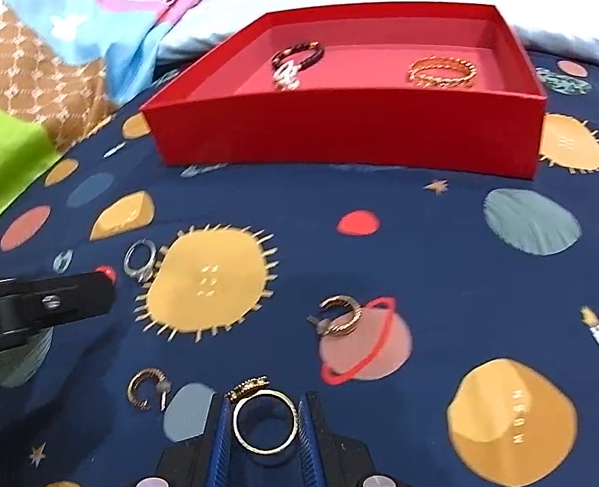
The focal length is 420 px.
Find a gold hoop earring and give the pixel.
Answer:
[340, 316]

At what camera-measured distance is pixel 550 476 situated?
10.3 centimetres

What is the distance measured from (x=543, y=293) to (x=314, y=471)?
0.13 metres

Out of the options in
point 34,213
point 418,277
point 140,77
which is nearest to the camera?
point 418,277

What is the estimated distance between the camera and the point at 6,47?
0.37m

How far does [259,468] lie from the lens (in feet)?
0.41

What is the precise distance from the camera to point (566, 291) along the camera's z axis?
0.15m

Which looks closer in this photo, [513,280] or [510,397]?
[510,397]

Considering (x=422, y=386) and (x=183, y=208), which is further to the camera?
(x=183, y=208)

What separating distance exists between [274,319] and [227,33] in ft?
1.29

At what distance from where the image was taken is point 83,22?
47.3 cm

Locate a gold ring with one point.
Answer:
(263, 422)

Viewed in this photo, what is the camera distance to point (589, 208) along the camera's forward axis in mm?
183

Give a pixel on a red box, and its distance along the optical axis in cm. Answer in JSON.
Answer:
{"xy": [351, 134], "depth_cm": 22.4}

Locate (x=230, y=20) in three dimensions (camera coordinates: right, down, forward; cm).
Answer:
(-7.8, -27.8, 46.2)

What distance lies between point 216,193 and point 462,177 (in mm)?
139

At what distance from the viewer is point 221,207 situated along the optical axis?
23.2 centimetres

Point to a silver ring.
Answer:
[142, 259]

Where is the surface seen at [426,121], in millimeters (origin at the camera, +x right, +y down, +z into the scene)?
(65, -64, 203)

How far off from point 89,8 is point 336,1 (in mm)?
347

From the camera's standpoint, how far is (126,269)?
0.688ft
